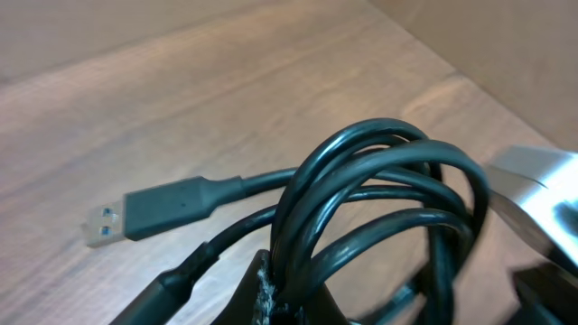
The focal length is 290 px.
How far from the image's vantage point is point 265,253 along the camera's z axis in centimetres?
9.0

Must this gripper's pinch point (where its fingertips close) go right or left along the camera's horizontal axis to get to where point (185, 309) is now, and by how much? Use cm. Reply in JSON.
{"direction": "left", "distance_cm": 11.2}

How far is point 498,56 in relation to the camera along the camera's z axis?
606 mm

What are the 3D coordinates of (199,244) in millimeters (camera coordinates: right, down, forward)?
(-109, 98, 351)

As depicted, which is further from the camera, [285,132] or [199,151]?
[285,132]

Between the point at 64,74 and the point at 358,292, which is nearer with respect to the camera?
the point at 358,292

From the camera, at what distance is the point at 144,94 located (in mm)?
443

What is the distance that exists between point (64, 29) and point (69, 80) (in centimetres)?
7.0

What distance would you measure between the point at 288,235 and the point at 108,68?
0.493 m

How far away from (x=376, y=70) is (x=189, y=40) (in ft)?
1.209

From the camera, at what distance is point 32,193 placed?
1.108 feet

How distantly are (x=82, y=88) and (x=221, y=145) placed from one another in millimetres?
219

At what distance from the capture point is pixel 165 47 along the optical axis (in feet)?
1.652

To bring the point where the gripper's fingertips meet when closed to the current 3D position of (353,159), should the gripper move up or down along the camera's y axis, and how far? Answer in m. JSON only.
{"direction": "up", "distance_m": 0.035}

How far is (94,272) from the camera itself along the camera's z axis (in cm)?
31.2

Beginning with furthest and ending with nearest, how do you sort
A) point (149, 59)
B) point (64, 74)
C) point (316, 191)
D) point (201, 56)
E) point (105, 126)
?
1. point (201, 56)
2. point (149, 59)
3. point (64, 74)
4. point (105, 126)
5. point (316, 191)

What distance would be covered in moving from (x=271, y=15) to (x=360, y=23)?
214 millimetres

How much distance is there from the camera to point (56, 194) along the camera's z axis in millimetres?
343

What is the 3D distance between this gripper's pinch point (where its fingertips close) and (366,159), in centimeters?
4.3

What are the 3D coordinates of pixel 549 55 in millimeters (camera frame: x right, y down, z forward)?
(489, -202, 547)

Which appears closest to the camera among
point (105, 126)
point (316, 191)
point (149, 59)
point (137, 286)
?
point (316, 191)

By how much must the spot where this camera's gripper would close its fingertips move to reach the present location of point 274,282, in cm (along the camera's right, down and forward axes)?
(-0.4, 0.1, -0.9)

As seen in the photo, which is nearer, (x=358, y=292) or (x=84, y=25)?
(x=358, y=292)

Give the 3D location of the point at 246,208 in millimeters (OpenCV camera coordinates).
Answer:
(-58, 60, 388)

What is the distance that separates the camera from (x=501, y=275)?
0.422 meters

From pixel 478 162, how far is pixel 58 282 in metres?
0.641

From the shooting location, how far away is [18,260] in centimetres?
30.2
